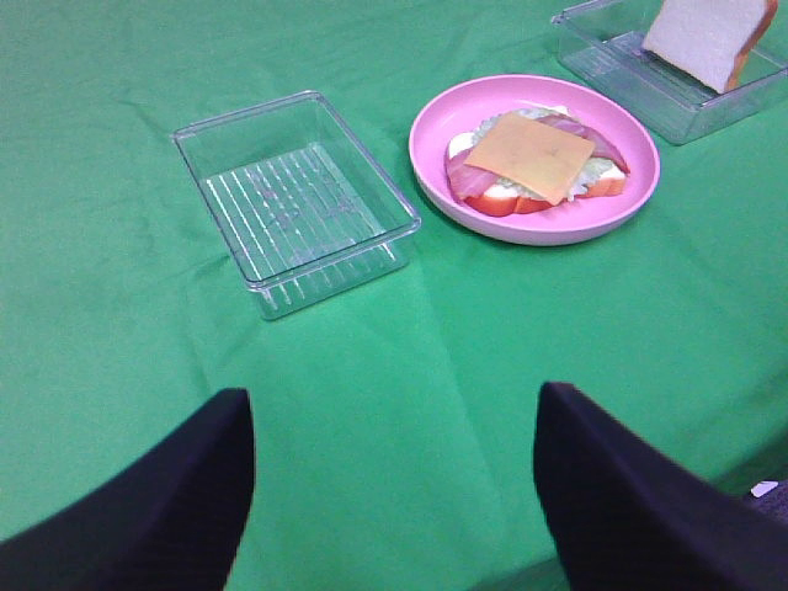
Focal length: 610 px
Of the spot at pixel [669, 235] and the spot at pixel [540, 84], the spot at pixel [669, 235] is lower.
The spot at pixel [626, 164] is 0.7 inches above the table.
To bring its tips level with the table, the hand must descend 9.7 inches.
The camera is 14.1 inches above the table.
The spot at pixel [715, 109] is 1.4 inches above the table.
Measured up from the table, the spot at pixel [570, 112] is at 0.7 inches.
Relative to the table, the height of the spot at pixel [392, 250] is 0.7 inches.
